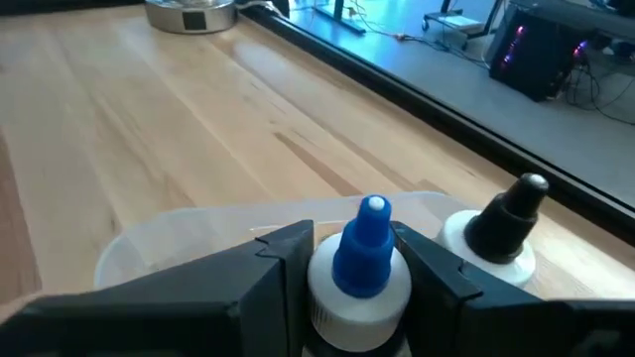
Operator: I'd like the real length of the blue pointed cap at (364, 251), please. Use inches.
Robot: ~0.9in
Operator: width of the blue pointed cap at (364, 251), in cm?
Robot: ~1.2cm
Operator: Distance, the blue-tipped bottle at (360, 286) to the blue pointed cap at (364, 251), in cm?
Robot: ~0.9cm
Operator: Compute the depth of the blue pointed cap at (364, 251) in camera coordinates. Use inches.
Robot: ~2.7in
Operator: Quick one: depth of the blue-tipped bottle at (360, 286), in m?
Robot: ~0.073m
